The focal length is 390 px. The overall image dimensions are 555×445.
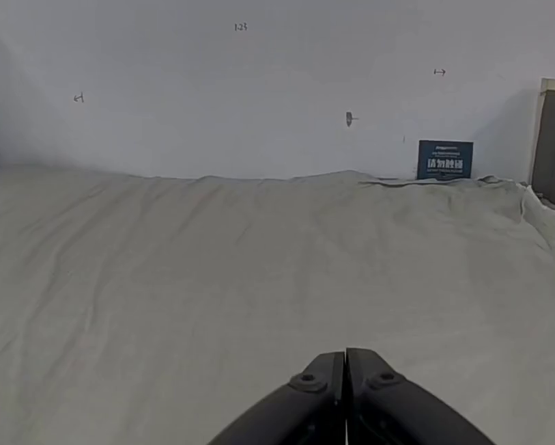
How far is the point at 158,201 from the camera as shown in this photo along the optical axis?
1.022m

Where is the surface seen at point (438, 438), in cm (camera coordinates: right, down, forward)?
(2.8, 4.2, 6.2)

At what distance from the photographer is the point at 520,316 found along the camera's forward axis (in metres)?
0.484

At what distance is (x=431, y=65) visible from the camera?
103.0 centimetres

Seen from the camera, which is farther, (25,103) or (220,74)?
(25,103)

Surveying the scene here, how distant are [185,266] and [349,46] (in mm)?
790

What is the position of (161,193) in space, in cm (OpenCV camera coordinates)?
(-33.5, -7.9, 109.1)

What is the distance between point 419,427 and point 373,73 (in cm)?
114.9

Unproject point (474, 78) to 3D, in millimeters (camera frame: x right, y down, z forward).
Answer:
(589, -438, 1016)

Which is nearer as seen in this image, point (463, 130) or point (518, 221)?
point (518, 221)

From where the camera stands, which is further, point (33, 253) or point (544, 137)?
point (544, 137)

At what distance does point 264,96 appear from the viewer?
1168 millimetres

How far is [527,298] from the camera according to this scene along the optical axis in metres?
0.514

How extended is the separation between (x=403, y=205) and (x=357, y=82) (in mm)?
427

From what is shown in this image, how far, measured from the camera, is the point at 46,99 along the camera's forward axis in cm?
132.5

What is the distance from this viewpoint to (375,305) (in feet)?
1.862

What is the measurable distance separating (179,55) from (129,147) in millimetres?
380

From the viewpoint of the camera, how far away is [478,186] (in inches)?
39.87

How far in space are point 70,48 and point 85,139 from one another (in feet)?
1.127

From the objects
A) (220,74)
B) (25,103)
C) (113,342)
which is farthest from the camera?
(25,103)

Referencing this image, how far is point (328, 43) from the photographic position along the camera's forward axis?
106.5 cm

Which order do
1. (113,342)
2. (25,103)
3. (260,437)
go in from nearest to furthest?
(260,437) < (113,342) < (25,103)

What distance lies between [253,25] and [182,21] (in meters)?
0.240
